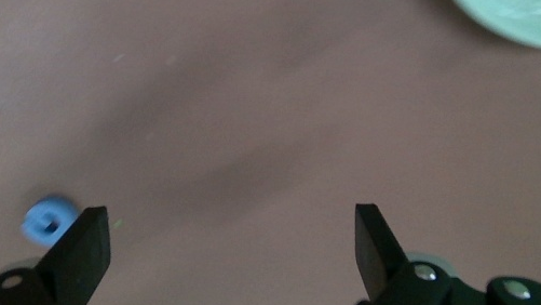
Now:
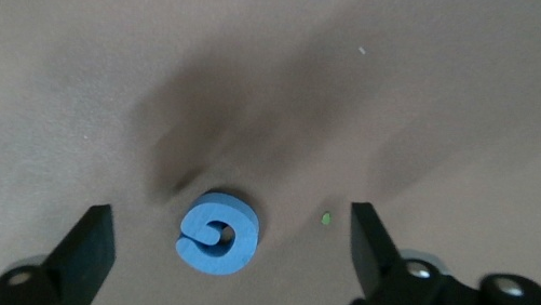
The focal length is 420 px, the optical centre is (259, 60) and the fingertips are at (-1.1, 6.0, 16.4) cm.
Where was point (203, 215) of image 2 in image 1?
[41, 210]
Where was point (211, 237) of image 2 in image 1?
[45, 223]
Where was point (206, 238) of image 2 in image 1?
[42, 224]
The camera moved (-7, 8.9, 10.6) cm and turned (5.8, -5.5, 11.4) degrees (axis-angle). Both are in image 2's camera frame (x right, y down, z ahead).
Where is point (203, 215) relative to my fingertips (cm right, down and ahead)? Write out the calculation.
Same point in image 1: (41, 210)
Lens distortion: small
Corrected for the turn = (41, 210) rotated by (-5.8, 5.5, -11.4) degrees = (119, 289)
Shift in x = 119 - 203 = -84 px
Pixels from centre = 119 - 259 = -140 px
Depth = (focal length × move right - pixels from centre × move ahead) / shift = (420 × (-7) - (-140) × 10.6) / (-84) = (-2940 - (-1484)) / (-84) = -1456 / (-84) = 17.3 cm
Right of the camera = (x - centre x) × depth / focal length = (203 - 259) × 17.3 / 420 = -2.3 cm
Down from the camera = (y - centre y) × depth / focal length = (215 - 60) × 17.3 / 420 = 6.4 cm
Offset = (right, down, depth) - fingertips = (-2.3, 6.4, 17.3) - (-1.1, 6.0, 16.4) = (-1.2, 0.4, 0.9) cm
Is that point where the fingertips would close? maybe
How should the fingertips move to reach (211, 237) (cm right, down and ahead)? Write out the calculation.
Same point in image 1: (45, 223)
Lens distortion: small
Corrected for the turn = (45, 223) rotated by (-5.8, 5.5, -11.4) degrees = (124, 302)
Shift in x = 124 - 211 = -87 px
Pixels from centre = 124 - 259 = -135 px
Depth = (focal length × move right - pixels from centre × move ahead) / shift = (420 × (-7) - (-135) × 10.6) / (-87) = (-2940 - (-1431)) / (-87) = -1509 / (-87) = 17.3 cm
Right of the camera = (x - centre x) × depth / focal length = (211 - 259) × 17.3 / 420 = -2.0 cm
Down from the camera = (y - centre y) × depth / focal length = (237 - 60) × 17.3 / 420 = 7.3 cm
Offset = (right, down, depth) - fingertips = (-2.0, 7.3, 17.3) - (-1.1, 6.0, 16.4) = (-0.9, 1.3, 0.9) cm
Is that point where the fingertips would close? maybe
